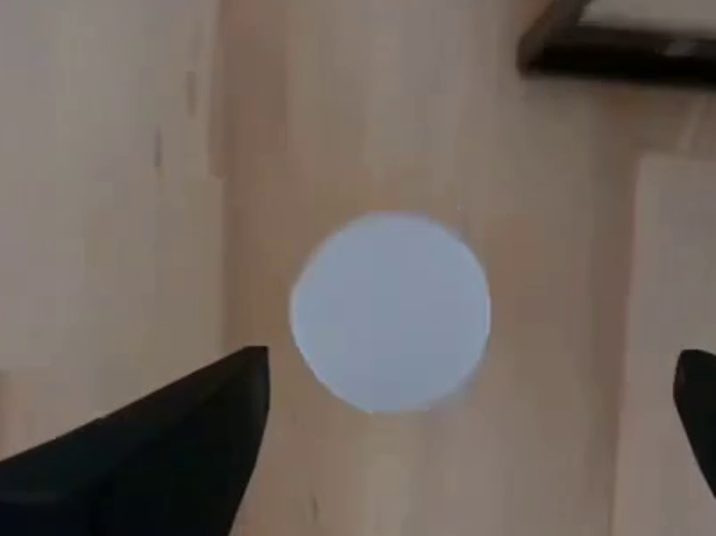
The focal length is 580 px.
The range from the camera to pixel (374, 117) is 7.6 in.
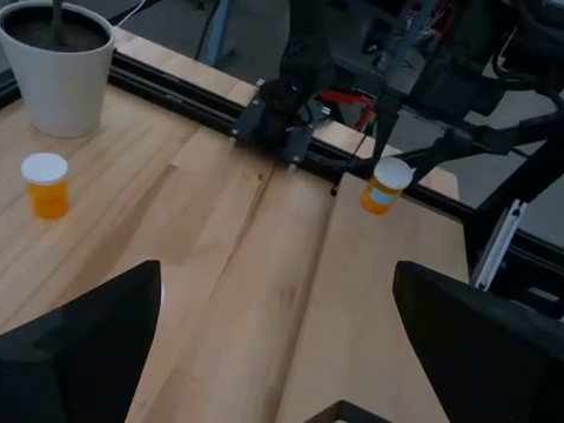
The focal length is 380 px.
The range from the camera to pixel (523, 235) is 27.0 in.
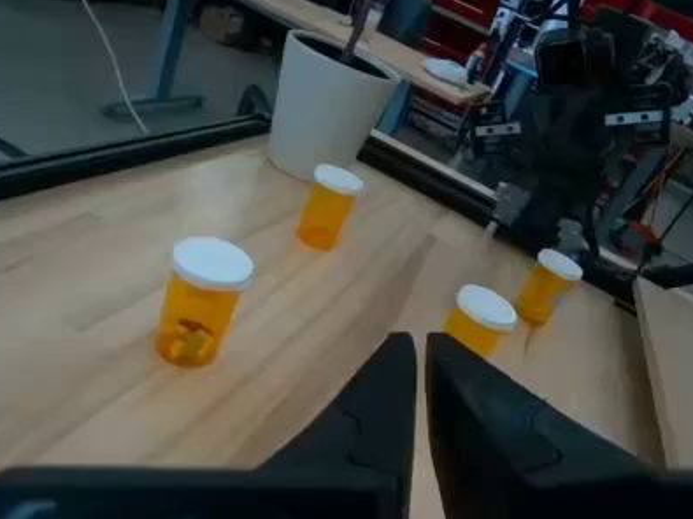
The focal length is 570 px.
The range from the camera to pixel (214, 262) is 12.8 in.
